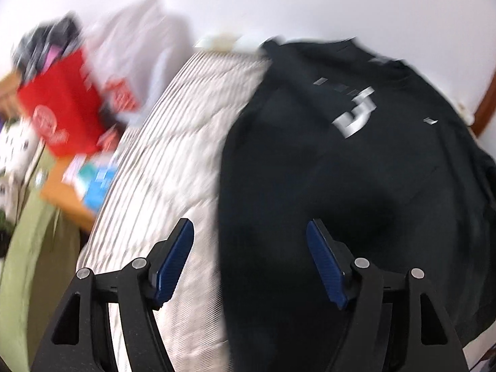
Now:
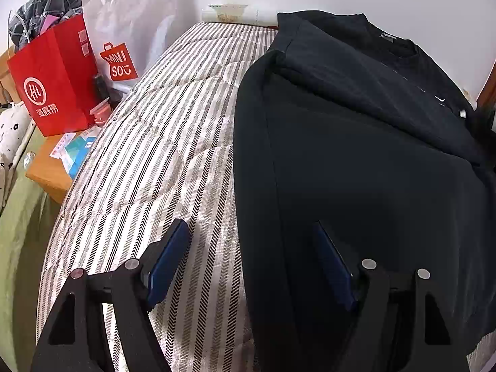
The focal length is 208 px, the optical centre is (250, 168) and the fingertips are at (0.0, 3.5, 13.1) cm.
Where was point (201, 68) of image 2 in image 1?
[195, 116]
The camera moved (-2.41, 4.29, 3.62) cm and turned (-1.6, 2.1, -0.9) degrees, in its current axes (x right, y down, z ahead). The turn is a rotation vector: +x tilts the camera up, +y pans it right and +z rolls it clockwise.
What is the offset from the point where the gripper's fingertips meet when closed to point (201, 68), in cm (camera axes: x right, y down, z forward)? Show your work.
Match in image 1: (195, 116)
Lens distortion: too large to triangulate
Estimated depth ~ 23.0 cm
Right of the camera ~ -6.0 cm
Down from the camera ~ -12.3 cm
From the fingertips = (right, down, depth) - fingertips = (-6.0, -12.3, 23.0) - (0.0, 3.5, 13.1) = (-6.0, -15.8, 9.9) cm
If I closed now, would that point be between the fingertips? no
